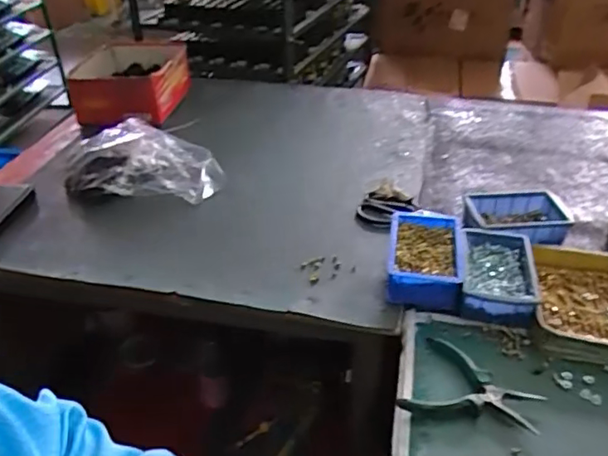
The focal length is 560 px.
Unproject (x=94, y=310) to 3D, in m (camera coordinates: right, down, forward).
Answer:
(-0.470, 0.185, 1.256)

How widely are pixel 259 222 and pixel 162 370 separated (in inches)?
21.71

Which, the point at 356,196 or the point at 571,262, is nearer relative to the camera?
the point at 571,262

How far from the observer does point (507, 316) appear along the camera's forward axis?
70.8 cm

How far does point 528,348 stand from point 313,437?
557 millimetres

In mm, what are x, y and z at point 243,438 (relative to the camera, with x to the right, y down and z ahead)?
(-120, 417, 1108)

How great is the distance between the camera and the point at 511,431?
585 millimetres

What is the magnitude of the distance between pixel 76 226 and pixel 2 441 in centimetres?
67.6

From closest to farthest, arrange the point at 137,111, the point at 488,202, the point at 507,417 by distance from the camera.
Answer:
the point at 507,417 → the point at 488,202 → the point at 137,111

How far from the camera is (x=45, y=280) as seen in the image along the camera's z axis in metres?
0.808

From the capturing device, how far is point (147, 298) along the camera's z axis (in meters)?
0.787

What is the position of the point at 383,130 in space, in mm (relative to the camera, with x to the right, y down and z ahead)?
(174, -212, 1218)

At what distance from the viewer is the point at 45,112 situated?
8.528 feet

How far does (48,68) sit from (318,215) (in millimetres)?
1925

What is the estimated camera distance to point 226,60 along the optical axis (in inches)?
66.99

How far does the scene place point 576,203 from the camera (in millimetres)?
963

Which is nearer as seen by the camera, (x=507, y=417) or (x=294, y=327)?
(x=507, y=417)

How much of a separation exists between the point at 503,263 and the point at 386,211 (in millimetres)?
217

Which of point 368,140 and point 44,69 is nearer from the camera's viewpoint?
point 368,140

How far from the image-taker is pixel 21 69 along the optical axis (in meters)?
2.316

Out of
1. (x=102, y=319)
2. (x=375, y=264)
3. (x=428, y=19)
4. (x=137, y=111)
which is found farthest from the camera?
(x=428, y=19)

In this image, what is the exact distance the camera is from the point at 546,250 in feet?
2.683

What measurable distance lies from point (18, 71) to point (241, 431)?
74.79 inches
